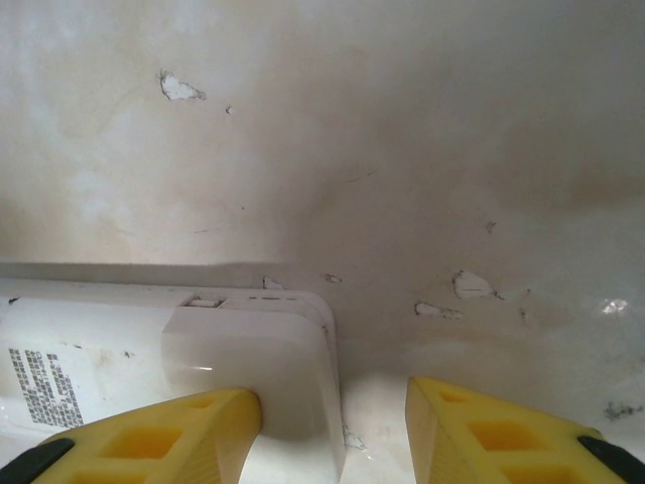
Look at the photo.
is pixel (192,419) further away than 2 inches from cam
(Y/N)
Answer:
Y
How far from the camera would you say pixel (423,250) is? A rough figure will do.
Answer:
~3 inches
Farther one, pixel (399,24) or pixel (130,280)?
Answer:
pixel (130,280)
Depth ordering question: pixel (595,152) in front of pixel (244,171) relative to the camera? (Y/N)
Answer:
Y
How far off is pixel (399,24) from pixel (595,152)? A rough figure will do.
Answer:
~2 inches
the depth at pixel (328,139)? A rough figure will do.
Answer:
~3 inches
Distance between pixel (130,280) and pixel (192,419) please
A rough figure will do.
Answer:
~2 inches
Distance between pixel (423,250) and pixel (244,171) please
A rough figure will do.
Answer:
~2 inches
